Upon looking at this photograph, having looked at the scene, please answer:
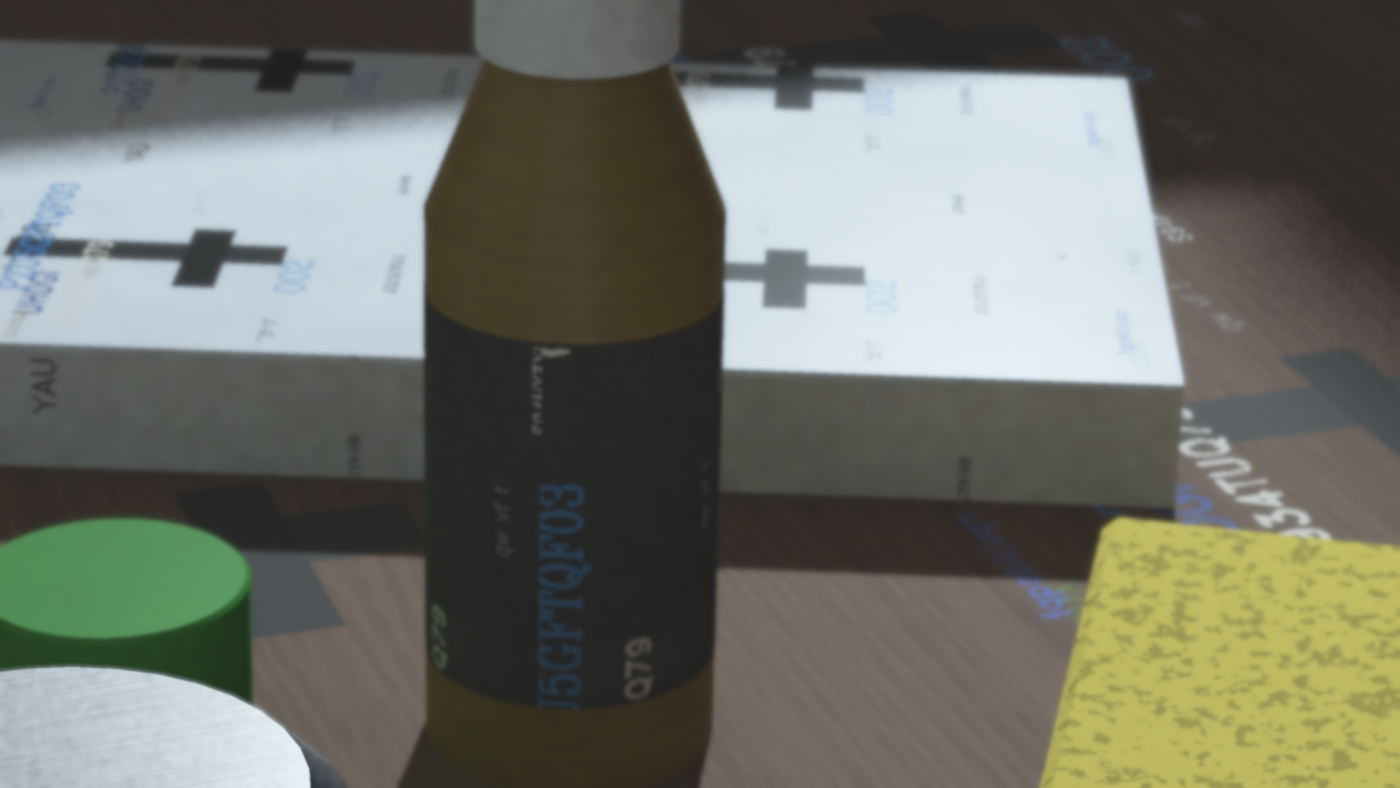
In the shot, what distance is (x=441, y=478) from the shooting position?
1.964 ft

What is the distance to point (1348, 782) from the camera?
538 mm

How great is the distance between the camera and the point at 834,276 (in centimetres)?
74.4

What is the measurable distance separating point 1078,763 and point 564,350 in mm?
99

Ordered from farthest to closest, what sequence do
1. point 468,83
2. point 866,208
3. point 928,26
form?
point 928,26
point 468,83
point 866,208

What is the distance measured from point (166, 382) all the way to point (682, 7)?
11.40 inches

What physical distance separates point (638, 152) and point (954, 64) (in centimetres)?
36.5

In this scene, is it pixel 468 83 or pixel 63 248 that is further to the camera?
pixel 468 83

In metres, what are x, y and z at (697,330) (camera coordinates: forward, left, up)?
(0.588, 0.000, 0.009)

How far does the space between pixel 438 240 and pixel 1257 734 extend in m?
0.139

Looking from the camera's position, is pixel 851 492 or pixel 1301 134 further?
pixel 1301 134

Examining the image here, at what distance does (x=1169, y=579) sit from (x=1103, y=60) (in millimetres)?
359

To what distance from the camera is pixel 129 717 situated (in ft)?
1.142

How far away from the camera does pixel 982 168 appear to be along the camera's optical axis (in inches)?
31.46

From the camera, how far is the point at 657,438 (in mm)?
589

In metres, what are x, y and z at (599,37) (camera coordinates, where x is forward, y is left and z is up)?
(0.568, 0.014, 0.051)

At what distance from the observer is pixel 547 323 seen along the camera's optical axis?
22.72 inches

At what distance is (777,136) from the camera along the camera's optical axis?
2.669 ft

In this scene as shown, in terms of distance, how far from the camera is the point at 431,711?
61.9cm

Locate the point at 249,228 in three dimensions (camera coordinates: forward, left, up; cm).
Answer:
(75.9, 8.6, 3.2)

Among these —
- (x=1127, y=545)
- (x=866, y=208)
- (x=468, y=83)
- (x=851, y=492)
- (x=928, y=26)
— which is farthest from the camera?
(x=928, y=26)

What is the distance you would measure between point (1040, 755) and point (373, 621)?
116 millimetres

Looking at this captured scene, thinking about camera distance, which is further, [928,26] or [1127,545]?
[928,26]
